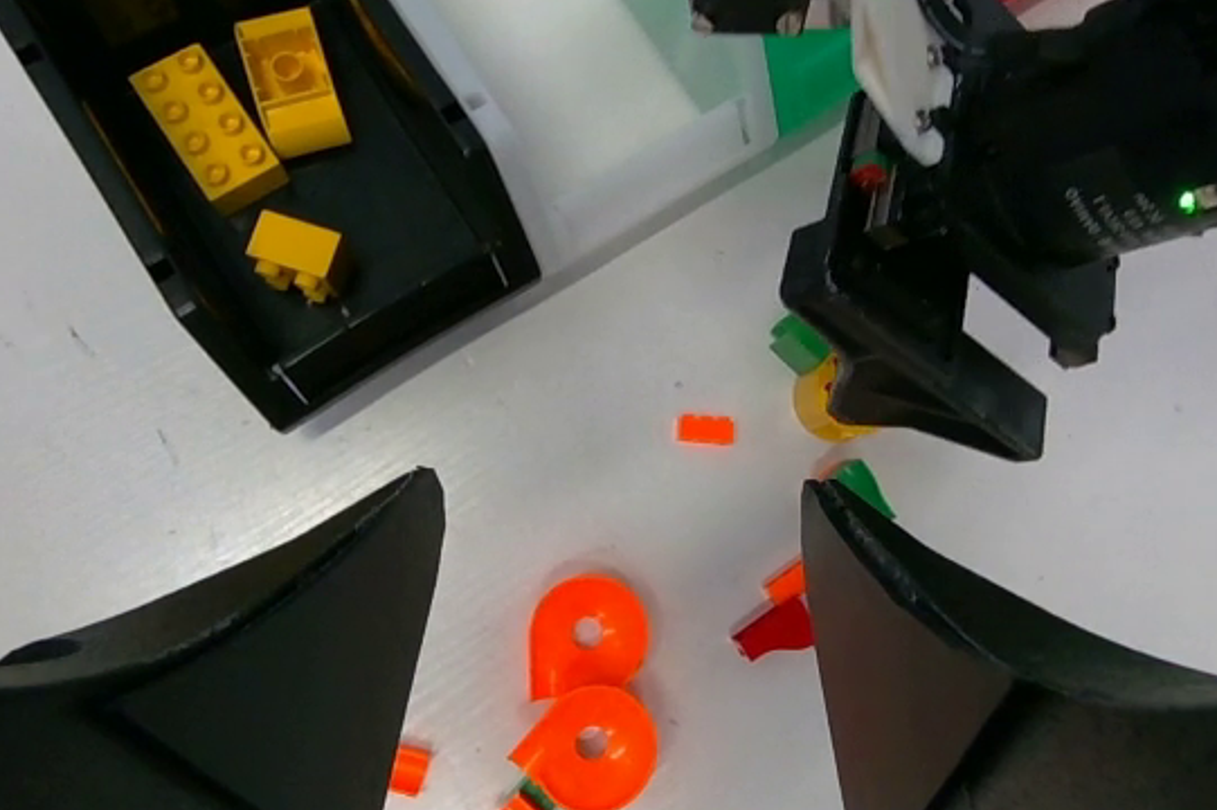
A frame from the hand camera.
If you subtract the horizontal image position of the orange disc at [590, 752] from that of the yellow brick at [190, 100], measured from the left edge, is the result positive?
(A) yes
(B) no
B
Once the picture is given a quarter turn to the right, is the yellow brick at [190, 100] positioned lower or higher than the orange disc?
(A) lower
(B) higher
B
